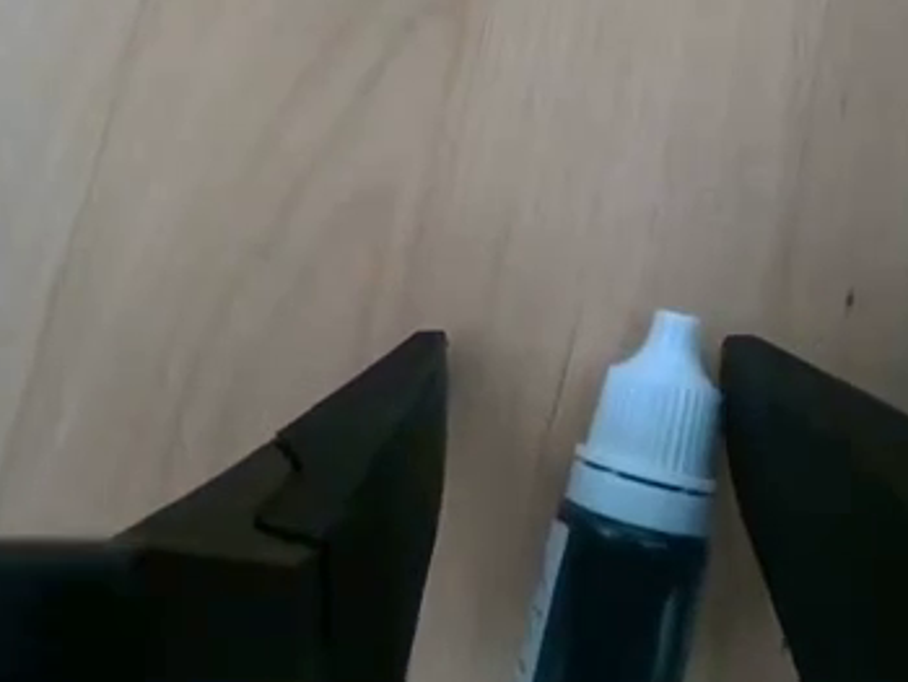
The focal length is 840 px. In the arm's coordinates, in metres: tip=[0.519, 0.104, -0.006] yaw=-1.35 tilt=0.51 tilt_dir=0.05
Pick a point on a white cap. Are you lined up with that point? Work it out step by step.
White cap: pixel (642, 475)
Going straight down, the gripper lands at: (597, 371)
Error right in the picture ≈ 0.003 m
Error up in the picture ≈ -0.012 m
Picture right, in the arm's axes = (cos(yaw), sin(yaw)) = (cos(-1.35), sin(-1.35)) = (0.219, -0.976)
Picture up, in the arm's axes = (-sin(yaw), cos(yaw)) = (0.976, 0.219)
Move = error right · picture right + error up · picture up = 0.003 · (0.219, -0.976) + (-0.012) · (0.976, 0.219) = (-0.011, -0.006) m
New position = tip + move = (0.519, 0.104) + (-0.011, -0.006) = (0.508, 0.098) m
Length of the move = √((-0.011)² + (-0.006)²) = 0.013 m
Lined up (within 0.02 m)? 0.013 < 0.02, so yes
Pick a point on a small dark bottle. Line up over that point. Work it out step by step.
Small dark bottle: pixel (613, 608)
Going straight down, the gripper lands at: (597, 371)
Error right in the picture ≈ 0.000 m
Error up in the picture ≈ -0.028 m
Picture right, in the arm's axes = (cos(yaw), sin(yaw)) = (cos(-1.35), sin(-1.35)) = (0.219, -0.976)
Picture up, in the arm's axes = (-sin(yaw), cos(yaw)) = (0.976, 0.219)
Move = error right · picture right + error up · picture up = 0.000 · (0.219, -0.976) + (-0.028) · (0.976, 0.219) = (-0.027, -0.006) m
New position = tip + move = (0.519, 0.104) + (-0.027, -0.006) = (0.492, 0.098) m
Length of the move = √((-0.027)² + (-0.006)²) = 0.028 m
Already lined up (within 0.02 m)? 0.028 ≥ 0.02, so no
